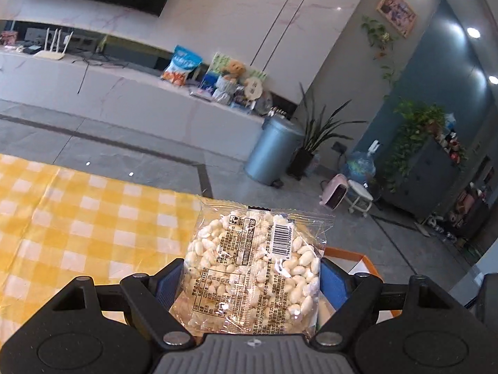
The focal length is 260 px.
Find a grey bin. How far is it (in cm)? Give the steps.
Pixel: (273, 153)
Edge pixels: (256, 143), (292, 159)
Span in pixels = sqrt((292 - 256)^2 + (159 - 143)^2) = 39 px
True span ≈ 24.0 cm
Depth = focal length * true span / span in pixels = 260 * 24.0 / 39 = 160.0 cm
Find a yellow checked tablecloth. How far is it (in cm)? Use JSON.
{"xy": [61, 233], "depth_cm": 26.5}
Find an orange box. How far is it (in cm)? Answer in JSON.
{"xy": [357, 257], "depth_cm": 35.2}
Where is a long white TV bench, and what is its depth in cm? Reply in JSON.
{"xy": [113, 90], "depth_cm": 121.9}
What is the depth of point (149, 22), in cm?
123.1
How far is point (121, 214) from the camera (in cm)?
34.6
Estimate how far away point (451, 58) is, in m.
1.84
